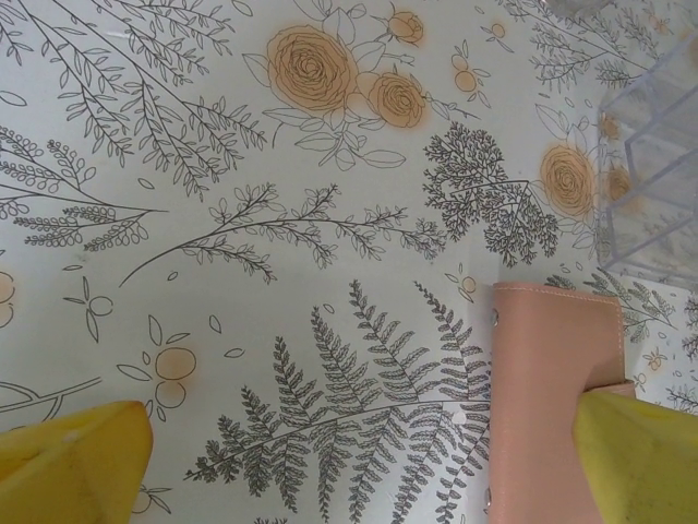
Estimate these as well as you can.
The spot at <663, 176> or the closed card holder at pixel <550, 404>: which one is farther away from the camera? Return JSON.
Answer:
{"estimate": "spot at <663, 176>"}
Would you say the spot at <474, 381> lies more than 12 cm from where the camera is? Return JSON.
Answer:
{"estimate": true}
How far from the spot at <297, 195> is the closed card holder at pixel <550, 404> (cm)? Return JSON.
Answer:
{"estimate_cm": 13.4}
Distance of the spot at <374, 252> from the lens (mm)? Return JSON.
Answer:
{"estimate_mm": 178}
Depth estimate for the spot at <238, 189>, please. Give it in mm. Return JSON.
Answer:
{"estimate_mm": 161}
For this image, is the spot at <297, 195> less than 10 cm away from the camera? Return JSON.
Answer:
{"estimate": false}
